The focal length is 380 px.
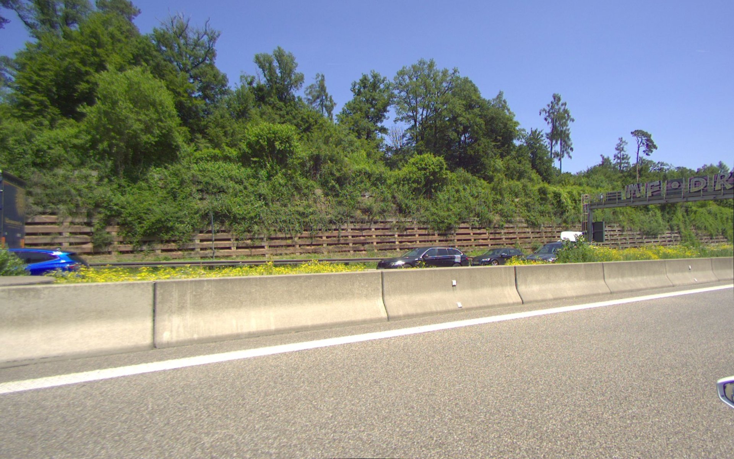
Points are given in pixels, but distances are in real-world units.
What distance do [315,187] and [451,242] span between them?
1510 cm

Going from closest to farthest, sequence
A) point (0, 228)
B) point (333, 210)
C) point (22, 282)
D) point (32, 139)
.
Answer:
1. point (22, 282)
2. point (0, 228)
3. point (32, 139)
4. point (333, 210)

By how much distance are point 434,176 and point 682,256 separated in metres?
26.4

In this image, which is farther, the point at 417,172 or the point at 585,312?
the point at 417,172

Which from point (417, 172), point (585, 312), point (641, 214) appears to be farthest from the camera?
point (641, 214)

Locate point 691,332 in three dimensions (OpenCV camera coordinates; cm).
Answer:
(503, 150, 589)

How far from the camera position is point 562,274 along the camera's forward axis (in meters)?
9.35

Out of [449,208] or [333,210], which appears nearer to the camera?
[333,210]

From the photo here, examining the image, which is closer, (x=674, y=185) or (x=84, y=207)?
(x=84, y=207)

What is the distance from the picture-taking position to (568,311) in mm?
7216

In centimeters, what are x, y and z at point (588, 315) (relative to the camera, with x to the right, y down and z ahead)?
(411, 151, 707)

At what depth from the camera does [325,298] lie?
6.10 meters

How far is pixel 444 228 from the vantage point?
124 ft

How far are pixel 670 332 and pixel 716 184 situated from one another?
1606 inches

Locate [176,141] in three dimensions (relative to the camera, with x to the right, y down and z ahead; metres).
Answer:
(-13.83, -6.21, 26.84)

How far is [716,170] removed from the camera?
35633 millimetres

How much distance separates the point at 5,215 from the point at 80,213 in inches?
424

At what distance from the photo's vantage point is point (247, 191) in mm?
28655

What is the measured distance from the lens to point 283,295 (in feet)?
18.9

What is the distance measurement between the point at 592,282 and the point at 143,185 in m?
26.5

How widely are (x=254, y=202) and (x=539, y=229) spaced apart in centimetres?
3374

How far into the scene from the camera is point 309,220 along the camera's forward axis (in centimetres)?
3059

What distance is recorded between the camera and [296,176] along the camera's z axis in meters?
30.7
